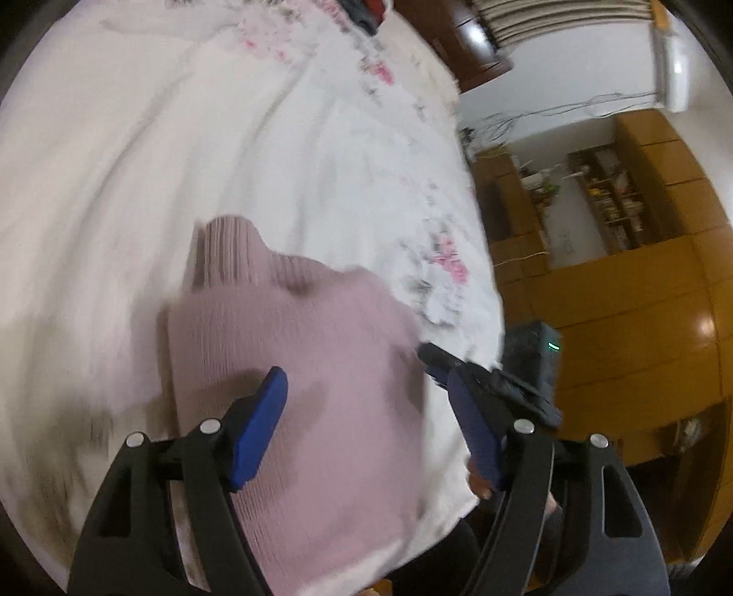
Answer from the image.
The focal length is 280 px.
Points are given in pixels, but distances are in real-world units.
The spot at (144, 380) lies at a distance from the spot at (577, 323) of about 184.4 centimetres.
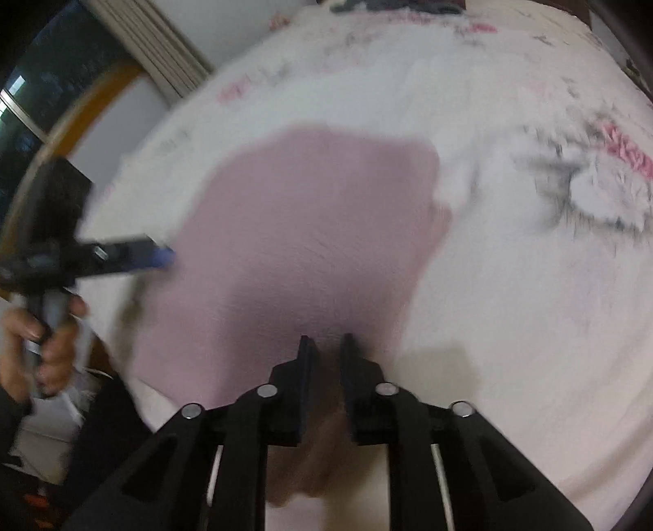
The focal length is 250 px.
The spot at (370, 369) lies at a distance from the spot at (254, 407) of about 4.8 centimetres.
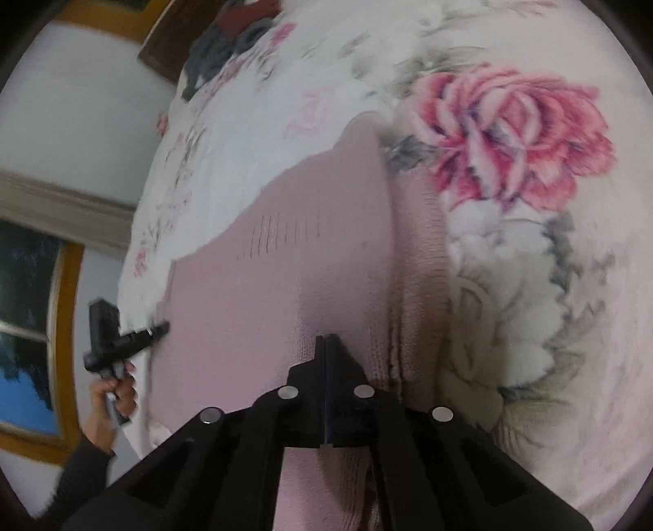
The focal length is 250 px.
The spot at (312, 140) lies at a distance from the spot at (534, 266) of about 19.0 centimetres.
